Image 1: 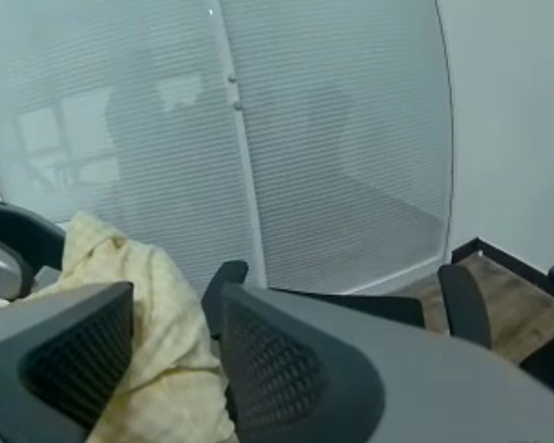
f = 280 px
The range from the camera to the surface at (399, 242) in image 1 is 150.3 centimeters.
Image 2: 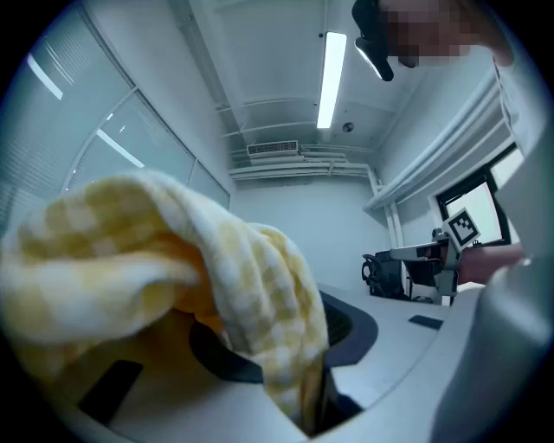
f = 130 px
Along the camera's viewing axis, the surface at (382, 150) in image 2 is 203.9 centimeters out.
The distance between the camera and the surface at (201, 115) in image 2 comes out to 146.7 centimeters.
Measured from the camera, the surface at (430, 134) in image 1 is 132.3 centimeters away.
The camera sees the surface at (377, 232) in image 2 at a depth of 226.5 centimeters.
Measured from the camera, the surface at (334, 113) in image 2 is 185.0 centimeters away.
